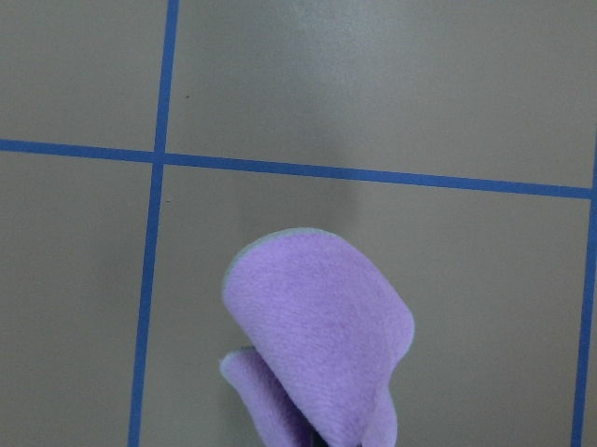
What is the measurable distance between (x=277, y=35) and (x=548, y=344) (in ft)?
1.227

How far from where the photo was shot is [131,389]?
386 millimetres

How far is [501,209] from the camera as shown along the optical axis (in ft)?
1.291

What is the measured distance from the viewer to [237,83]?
0.389m

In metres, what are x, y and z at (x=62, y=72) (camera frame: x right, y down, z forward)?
(-0.211, -0.134, 0.384)

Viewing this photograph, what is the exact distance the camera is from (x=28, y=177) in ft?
1.259

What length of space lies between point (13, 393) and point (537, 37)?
0.573 m

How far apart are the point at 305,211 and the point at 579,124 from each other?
0.868 feet

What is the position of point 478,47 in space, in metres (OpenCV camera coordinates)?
(0.164, -0.160, 0.393)

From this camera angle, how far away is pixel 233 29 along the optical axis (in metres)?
0.388

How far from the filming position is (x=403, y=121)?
392mm

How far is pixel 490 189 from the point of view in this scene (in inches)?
15.49

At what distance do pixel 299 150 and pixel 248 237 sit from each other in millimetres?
91

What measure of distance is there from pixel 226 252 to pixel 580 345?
336 millimetres

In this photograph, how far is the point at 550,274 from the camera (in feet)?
1.294

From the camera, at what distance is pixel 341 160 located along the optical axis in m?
0.391

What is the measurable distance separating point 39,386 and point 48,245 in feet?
0.414

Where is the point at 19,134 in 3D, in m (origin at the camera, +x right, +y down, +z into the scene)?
(-0.250, -0.078, 0.384)
